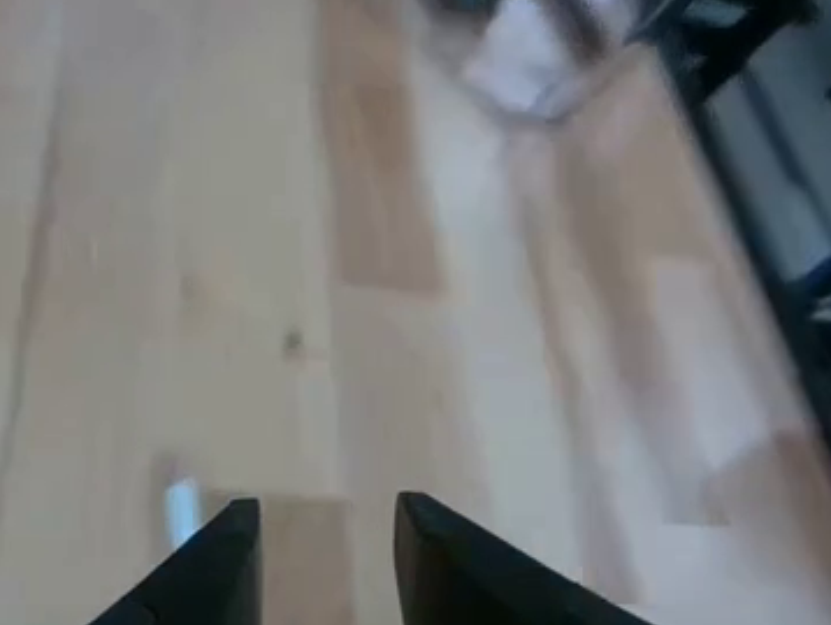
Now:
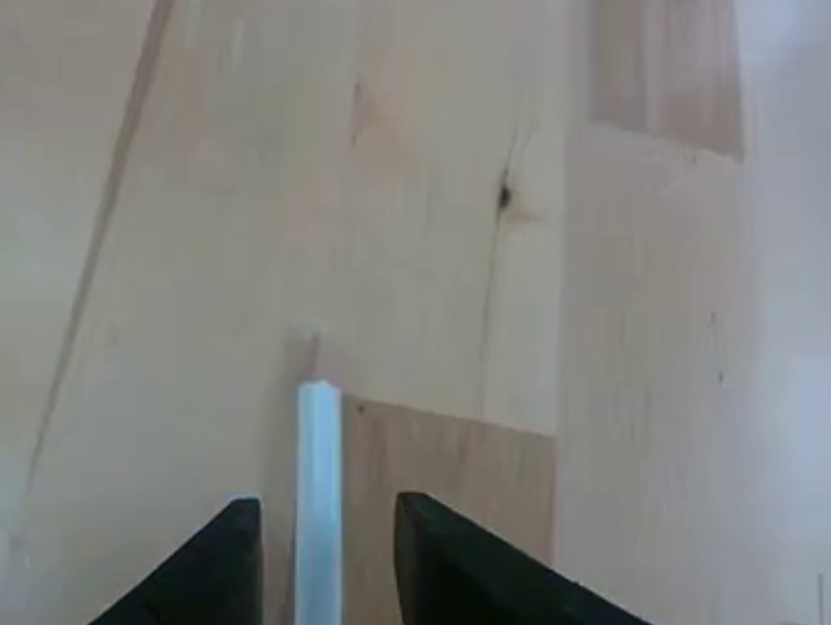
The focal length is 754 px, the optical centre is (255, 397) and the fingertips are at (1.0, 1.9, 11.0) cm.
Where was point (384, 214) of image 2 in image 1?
[212, 362]
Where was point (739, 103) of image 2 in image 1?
[443, 264]
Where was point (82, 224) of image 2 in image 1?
[0, 389]
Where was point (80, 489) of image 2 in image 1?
[19, 583]
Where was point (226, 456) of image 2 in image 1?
[121, 545]
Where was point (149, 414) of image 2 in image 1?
[63, 523]
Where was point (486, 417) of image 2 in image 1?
[299, 493]
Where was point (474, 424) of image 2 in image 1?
[293, 499]
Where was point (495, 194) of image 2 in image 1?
[284, 340]
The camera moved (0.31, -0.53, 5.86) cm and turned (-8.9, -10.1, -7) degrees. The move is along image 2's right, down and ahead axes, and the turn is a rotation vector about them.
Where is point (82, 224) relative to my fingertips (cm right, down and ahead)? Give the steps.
In image 1: (0, 389)
Lens distortion: small
Corrected for the turn = (0, 389) rotated by (8.9, 10.1, 7) degrees = (148, 251)
Parallax in x = 148 - 82 = 66 px
Pixels from centre = 148 - 255 = -107 px
Depth = (focal length × move right - pixels from centre × move ahead) / parallax = (754 × 0.31 - (-107) × 5.86) / 66 = (233.74 - (-627.02)) / 66 = 860.76 / 66 = 13.0 cm
Right of the camera = (x - centre x) × depth / focal length = (82 - 255) × 13.0 / 754 = -3.0 cm
Down from the camera = (y - centre y) × depth / focal length = (224 - 397) × 13.0 / 754 = -3.0 cm
Offset = (right, down, depth) - fingertips = (-3.0, -3.0, 13.0) - (1.0, 1.9, 11.0) = (-4.0, -4.9, 2.0) cm
Between the fingers? no
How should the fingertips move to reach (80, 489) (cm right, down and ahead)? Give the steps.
In image 1: (19, 583)
Lens distortion: small
Corrected for the turn = (19, 583) rotated by (8.9, 10.1, 7) degrees = (150, 437)
Parallax in x = 150 - 80 = 70 px
Pixels from centre = 150 - 255 = -105 px
Depth = (focal length × move right - pixels from centre × move ahead) / parallax = (754 × 0.31 - (-105) × 5.86) / 70 = (233.74 - (-615.3)) / 70 = 849.04 / 70 = 12.1 cm
Right of the camera = (x - centre x) × depth / focal length = (80 - 255) × 12.1 / 754 = -2.8 cm
Down from the camera = (y - centre y) × depth / focal length = (489 - 397) × 12.1 / 754 = 1.5 cm
Offset = (right, down, depth) - fingertips = (-2.8, 1.5, 12.1) - (1.0, 1.9, 11.0) = (-3.8, -0.4, 1.1) cm
Between the fingers? maybe
